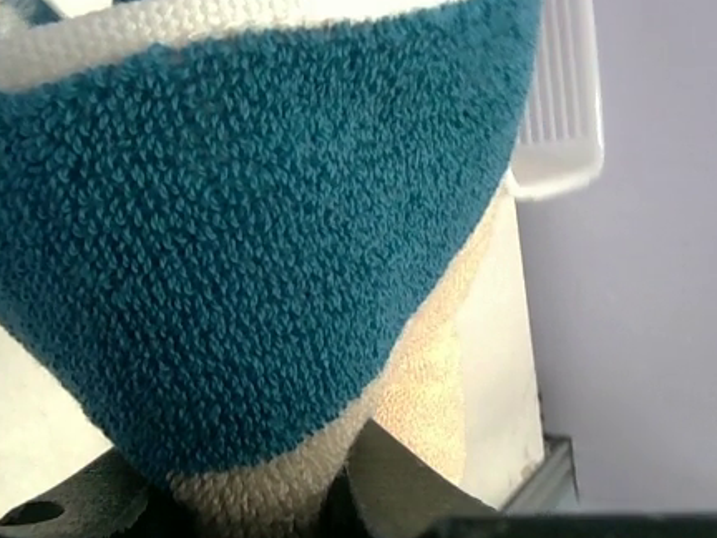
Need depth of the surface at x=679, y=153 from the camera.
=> 75.3 cm
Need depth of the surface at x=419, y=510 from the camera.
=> 7.0 cm
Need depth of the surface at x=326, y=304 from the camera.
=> 7.2 cm
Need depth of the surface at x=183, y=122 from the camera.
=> 5.8 cm
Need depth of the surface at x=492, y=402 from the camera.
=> 77.4 cm
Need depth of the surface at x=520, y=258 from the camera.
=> 83.6 cm
